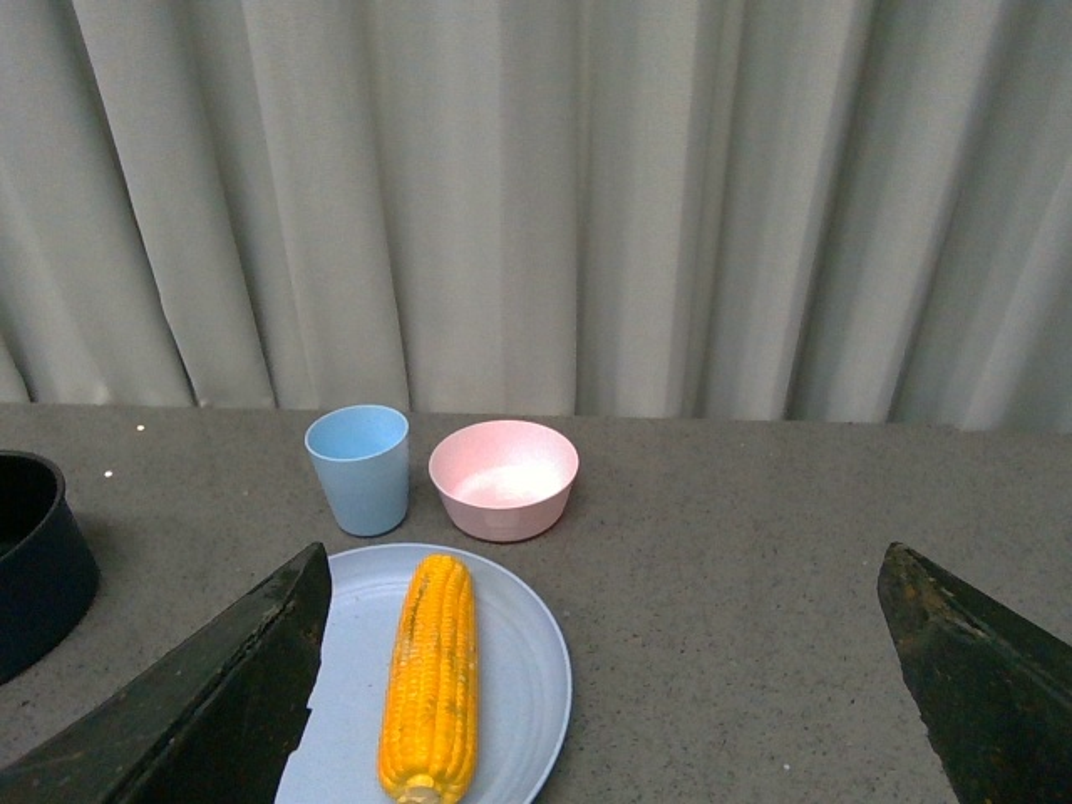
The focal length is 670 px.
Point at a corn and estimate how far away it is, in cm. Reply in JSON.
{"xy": [432, 690], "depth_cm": 34.7}
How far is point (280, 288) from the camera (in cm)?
64.6
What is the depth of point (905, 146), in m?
0.56
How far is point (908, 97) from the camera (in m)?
0.54
